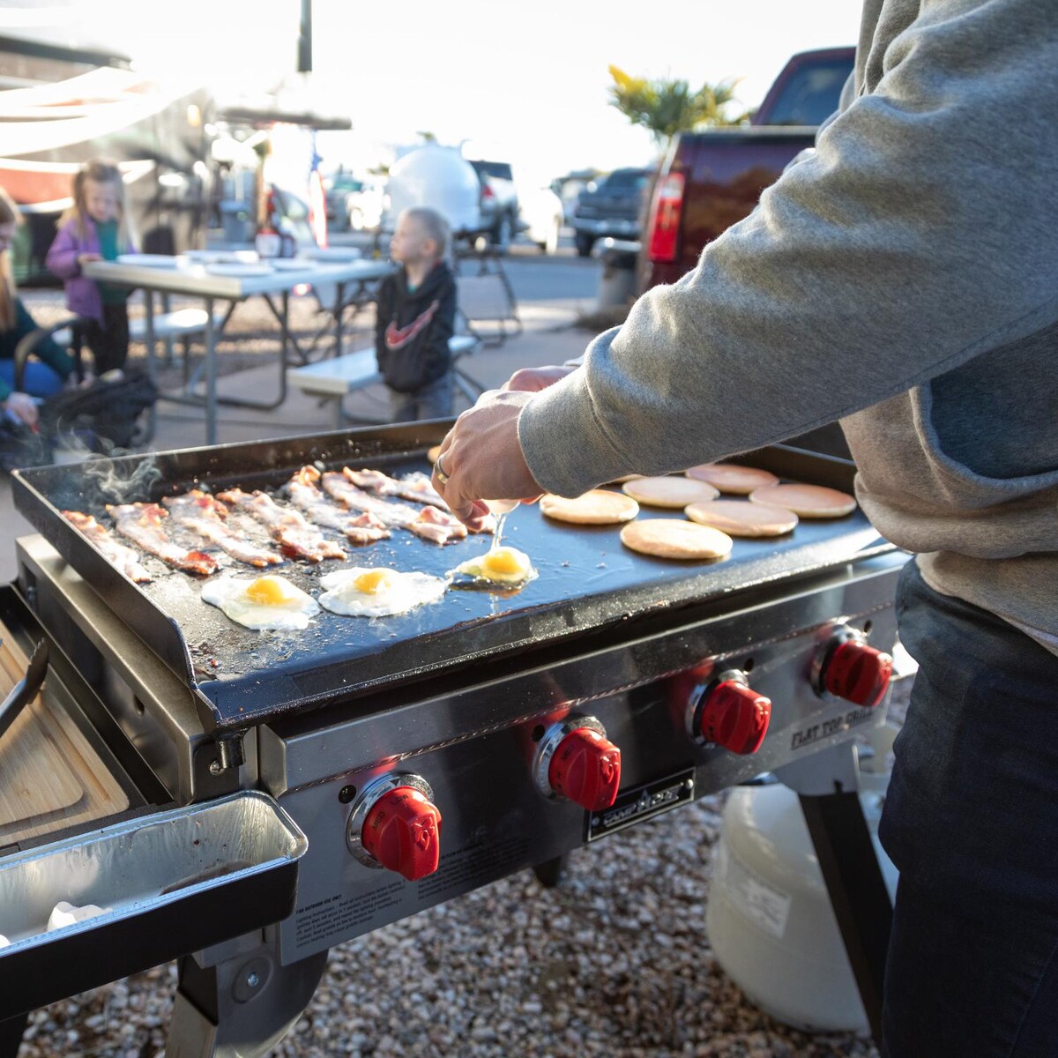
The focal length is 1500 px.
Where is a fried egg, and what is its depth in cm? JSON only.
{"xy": [377, 592], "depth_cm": 144.1}
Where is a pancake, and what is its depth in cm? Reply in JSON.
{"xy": [741, 517], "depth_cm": 164.2}
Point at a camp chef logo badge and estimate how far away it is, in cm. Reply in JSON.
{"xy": [642, 803], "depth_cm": 146.4}
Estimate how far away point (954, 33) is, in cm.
115.1
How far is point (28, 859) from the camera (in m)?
1.23
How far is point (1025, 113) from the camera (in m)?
1.14
